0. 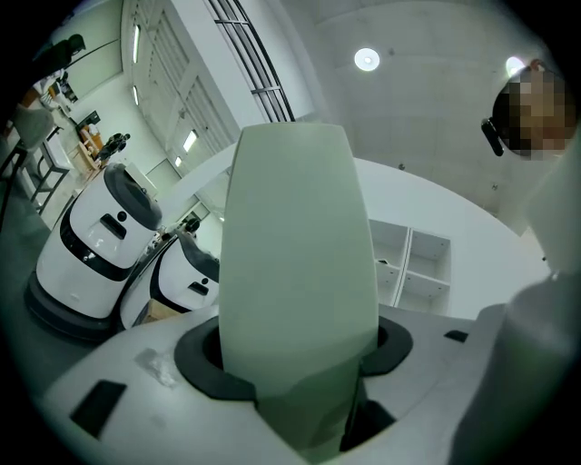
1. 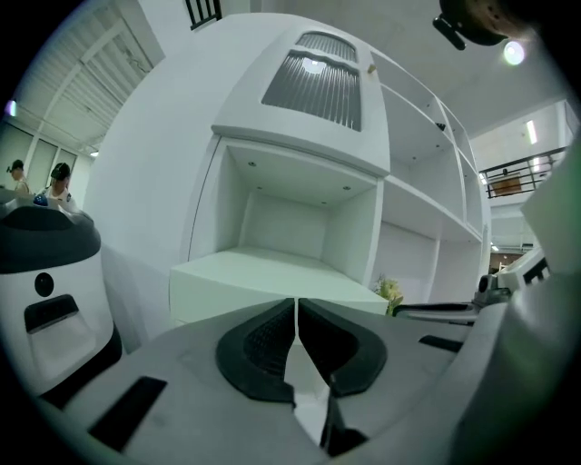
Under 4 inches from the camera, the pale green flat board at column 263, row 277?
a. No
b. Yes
a
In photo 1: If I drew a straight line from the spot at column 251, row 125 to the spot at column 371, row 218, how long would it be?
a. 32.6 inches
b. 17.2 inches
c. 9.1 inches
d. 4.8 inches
c
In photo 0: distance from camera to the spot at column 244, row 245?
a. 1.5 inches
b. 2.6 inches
b
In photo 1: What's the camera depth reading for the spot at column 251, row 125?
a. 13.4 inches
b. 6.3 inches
b
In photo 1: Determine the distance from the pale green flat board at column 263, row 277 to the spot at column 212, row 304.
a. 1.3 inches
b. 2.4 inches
b
